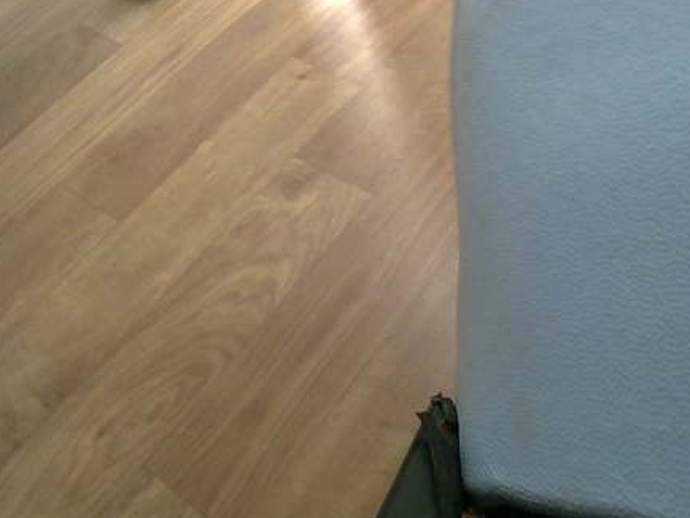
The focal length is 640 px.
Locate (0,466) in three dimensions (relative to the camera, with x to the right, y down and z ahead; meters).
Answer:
(-0.324, 0.197, 0.624)

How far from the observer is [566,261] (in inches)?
2.67

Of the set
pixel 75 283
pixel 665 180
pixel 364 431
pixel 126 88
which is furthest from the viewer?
pixel 126 88

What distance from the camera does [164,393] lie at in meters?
0.626

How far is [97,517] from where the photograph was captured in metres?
0.573

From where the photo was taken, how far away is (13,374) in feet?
2.231

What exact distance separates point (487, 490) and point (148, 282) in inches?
26.54

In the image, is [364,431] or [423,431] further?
[364,431]

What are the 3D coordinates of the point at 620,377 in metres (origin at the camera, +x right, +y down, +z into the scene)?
(0.028, 0.012, 0.062)

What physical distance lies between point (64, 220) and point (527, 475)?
31.69 inches

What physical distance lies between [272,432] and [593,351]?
21.23 inches

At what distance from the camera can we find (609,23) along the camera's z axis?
0.070m

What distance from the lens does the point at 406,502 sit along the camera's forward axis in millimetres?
70

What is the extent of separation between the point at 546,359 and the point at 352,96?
76.2 centimetres

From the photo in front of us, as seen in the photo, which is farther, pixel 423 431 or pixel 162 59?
pixel 162 59

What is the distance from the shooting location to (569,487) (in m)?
0.066

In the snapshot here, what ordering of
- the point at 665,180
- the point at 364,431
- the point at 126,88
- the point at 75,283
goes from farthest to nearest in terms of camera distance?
the point at 126,88, the point at 75,283, the point at 364,431, the point at 665,180

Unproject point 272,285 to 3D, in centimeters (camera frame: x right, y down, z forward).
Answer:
(-7.3, 2.8, 66.5)

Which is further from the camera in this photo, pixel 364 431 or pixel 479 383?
pixel 364 431

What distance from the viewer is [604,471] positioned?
6.3 cm

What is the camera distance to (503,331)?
0.246 ft
